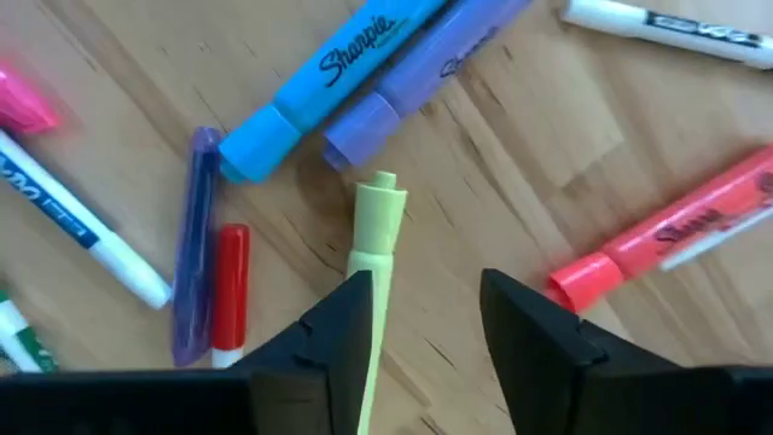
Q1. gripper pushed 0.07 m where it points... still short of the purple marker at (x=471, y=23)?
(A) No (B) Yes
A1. A

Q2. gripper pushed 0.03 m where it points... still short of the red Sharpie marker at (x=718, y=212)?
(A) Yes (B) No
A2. A

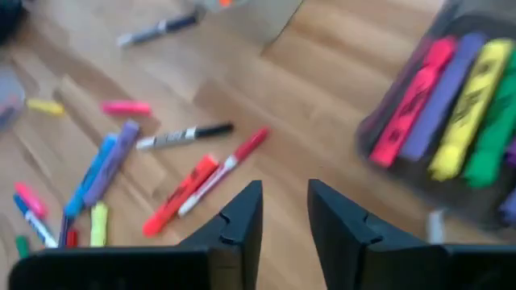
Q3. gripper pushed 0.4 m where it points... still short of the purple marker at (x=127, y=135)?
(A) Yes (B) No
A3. B

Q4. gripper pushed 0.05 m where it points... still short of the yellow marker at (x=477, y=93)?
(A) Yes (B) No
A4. A

